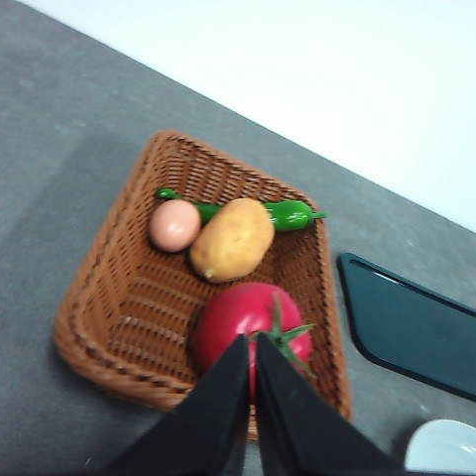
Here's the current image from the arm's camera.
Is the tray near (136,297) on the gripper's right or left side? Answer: left
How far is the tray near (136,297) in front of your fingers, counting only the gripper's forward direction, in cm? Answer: 20.7
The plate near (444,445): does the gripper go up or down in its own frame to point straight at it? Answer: down
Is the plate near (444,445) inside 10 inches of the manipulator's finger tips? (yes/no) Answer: No
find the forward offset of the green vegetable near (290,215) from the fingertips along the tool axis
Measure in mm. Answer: 330
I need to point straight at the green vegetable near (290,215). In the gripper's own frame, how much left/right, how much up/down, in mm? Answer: right: 37 / down: 67
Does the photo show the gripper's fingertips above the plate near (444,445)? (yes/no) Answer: Yes
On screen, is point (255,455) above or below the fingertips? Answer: Below
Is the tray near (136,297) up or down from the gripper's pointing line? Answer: down
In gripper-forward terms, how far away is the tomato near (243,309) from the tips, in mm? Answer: 159
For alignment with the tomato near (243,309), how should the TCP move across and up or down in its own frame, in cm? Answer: left: 0.7 / down: 7.9
